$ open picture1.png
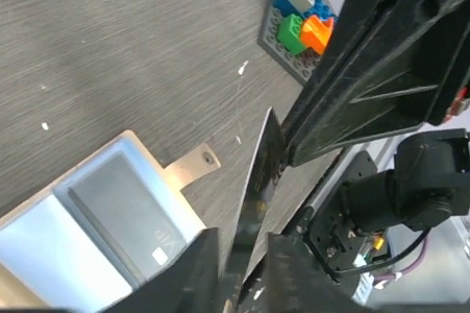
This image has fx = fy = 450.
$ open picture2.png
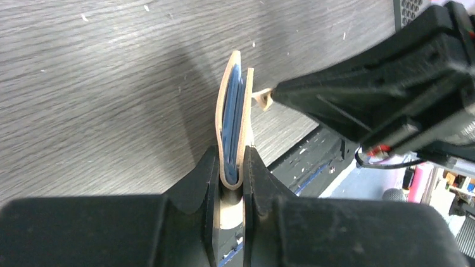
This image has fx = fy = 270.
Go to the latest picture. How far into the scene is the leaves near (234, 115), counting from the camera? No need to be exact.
14 cm.

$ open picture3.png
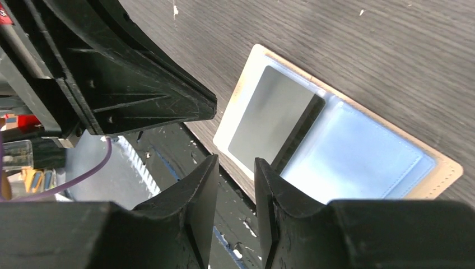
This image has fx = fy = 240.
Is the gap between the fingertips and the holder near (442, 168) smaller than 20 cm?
Yes.

